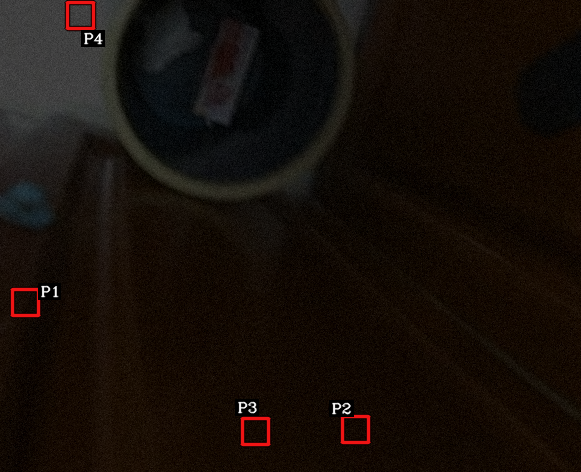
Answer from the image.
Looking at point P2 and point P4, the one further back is point P4.
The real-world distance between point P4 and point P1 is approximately 53.2 cm.
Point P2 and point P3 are 4.2 cm apart.
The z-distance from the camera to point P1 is 17.0 cm.
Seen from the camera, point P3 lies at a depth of 16.6 cm.
